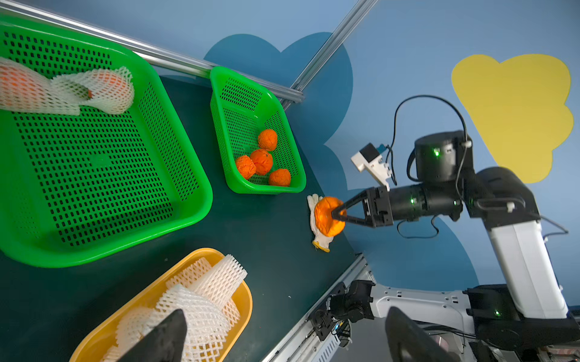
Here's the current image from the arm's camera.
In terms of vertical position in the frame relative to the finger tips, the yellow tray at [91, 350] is further down.
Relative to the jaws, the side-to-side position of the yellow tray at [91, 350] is 26.0 cm left.
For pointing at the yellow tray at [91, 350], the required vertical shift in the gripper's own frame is down.
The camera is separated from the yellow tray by 26.9 cm.
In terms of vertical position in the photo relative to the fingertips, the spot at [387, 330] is further down.
